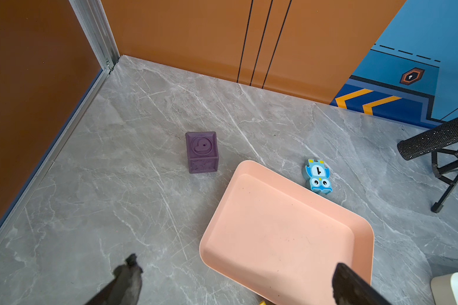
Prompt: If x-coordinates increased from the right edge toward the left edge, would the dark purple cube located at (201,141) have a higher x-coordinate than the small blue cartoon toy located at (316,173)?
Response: Yes.

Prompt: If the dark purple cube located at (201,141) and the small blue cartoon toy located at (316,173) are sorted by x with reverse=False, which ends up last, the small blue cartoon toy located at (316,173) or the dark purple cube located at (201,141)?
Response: The small blue cartoon toy.

